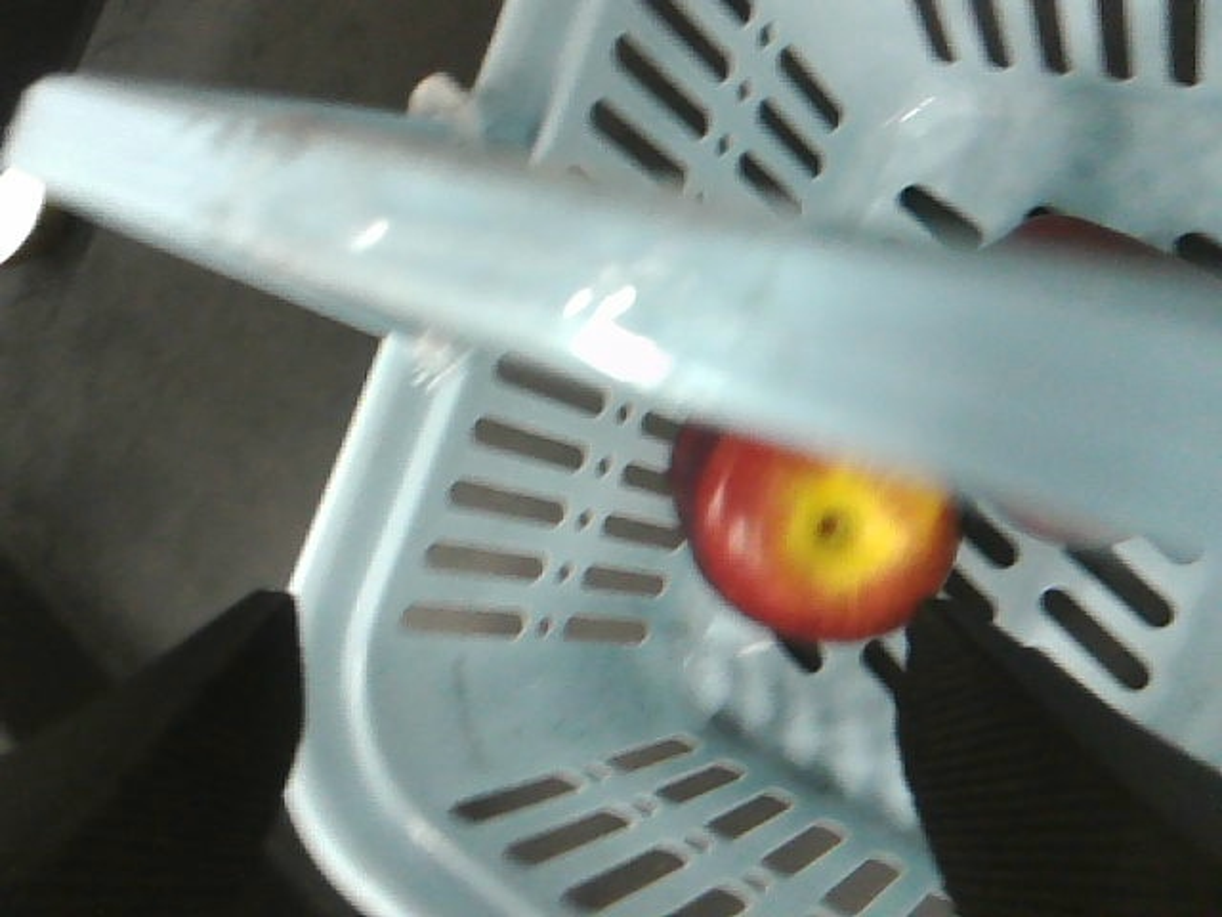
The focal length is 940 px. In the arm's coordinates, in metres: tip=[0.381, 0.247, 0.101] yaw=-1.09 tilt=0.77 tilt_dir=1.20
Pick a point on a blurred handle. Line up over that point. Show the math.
Blurred handle: pixel (631, 285)
Going straight down, the gripper lands at: (900, 640)
Offset right in the picture ≈ 0.020 m (measured parallel to the ground, though from here the point appears left of the landing spot)
Offset up in the picture ≈ 0.037 m
Picture right, in the arm's axes = (cos(yaw), sin(yaw)) = (cos(-1.09), sin(-1.09)) = (0.462, -0.887)
Picture up, in the arm's axes = (-sin(yaw), cos(yaw)) = (0.887, 0.462)
Move = offset right · picture right + offset up · picture up = 0.020 · (0.462, -0.887) + 0.037 · (0.887, 0.462) = (0.042, -0.001) m
Target = tip + move = (0.381, 0.247) + (0.042, -0.001) = (0.423, 0.246) m
Length of the move = √(0.042² + (-0.001)²) = 0.042 m
Lined up already (within 0.02 m)? 0.042 ≥ 0.02, so no
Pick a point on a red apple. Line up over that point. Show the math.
Red apple: pixel (818, 539)
Going straight down, the gripper lands at: (900, 640)
Offset right in the picture ≈ -0.014 m
Offset up in the picture ≈ 0.023 m
Picture right, in the arm's axes = (cos(yaw), sin(yaw)) = (cos(-1.09), sin(-1.09)) = (0.462, -0.887)
Picture up, in the arm's axes = (-sin(yaw), cos(yaw)) = (0.887, 0.462)
Move = offset right · picture right + offset up · picture up = -0.014 · (0.462, -0.887) + 0.023 · (0.887, 0.462) = (0.014, 0.023) m
Target = tip + move = (0.381, 0.247) + (0.014, 0.023) = (0.395, 0.270) m
Length of the move = √(0.014² + 0.023²) = 0.027 m
Lined up already (within 0.02 m)? 0.027 ≥ 0.02, so no
